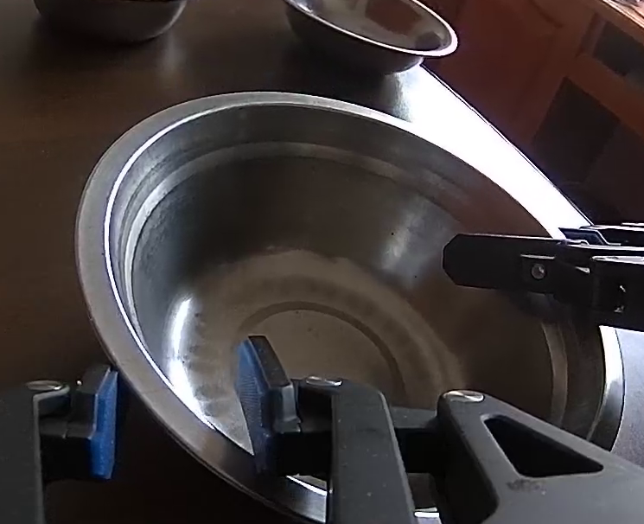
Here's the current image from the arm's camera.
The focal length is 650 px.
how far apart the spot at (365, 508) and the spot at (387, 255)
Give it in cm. 16.7 centimetres
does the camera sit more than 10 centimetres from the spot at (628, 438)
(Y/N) Y
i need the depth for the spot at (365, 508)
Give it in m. 0.072 metres
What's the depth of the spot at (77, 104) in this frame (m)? 0.289 metres
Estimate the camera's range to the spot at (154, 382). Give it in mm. 124 millimetres
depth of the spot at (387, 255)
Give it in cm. 23.4 centimetres
